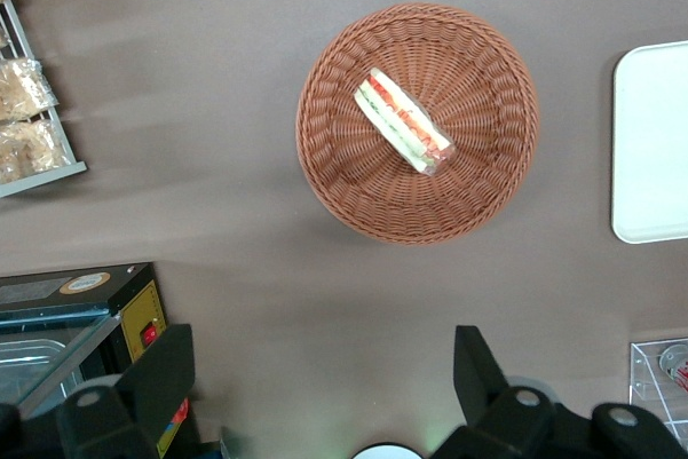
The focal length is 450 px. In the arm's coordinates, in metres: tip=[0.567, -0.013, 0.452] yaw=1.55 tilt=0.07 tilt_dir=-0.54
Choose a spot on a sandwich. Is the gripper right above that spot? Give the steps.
Sandwich: pixel (403, 120)
Spot straight below the gripper: (360, 155)
Offset right in the picture ≈ 0.050 m
Offset up in the picture ≈ 0.051 m
Picture right, in the arm's axes = (cos(yaw), sin(yaw)) = (cos(1.55), sin(1.55)) = (0.021, 1.000)
Picture up, in the arm's axes = (-sin(yaw), cos(yaw)) = (-1.000, 0.021)
Move = offset right × picture right + offset up × picture up = 0.050 × (0.021, 1.000) + 0.051 × (-1.000, 0.021) = (-0.050, 0.051) m
Goal = tip + move = (0.567, -0.013) + (-0.050, 0.051) = (0.517, 0.038) m
Length of the move = √((-0.050)² + 0.051²) = 0.071 m
Lined up (within 0.02 m)? 0.071 ≥ 0.02, so no
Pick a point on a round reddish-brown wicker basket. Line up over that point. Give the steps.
Round reddish-brown wicker basket: pixel (335, 186)
Spot straight below the gripper: (360, 155)
Offset right in the picture ≈ -0.032 m
Offset up in the picture ≈ -0.038 m
Picture right, in the arm's axes = (cos(yaw), sin(yaw)) = (cos(1.55), sin(1.55)) = (0.021, 1.000)
Picture up, in the arm's axes = (-sin(yaw), cos(yaw)) = (-1.000, 0.021)
Move = offset right × picture right + offset up × picture up = -0.032 × (0.021, 1.000) + (-0.038) × (-1.000, 0.021) = (0.037, -0.033) m
Goal = tip + move = (0.567, -0.013) + (0.037, -0.033) = (0.604, -0.046) m
Length of the move = √(0.037² + (-0.033)²) = 0.050 m
Lined up to begin with (within 0.02 m)? 0.050 ≥ 0.02, so no
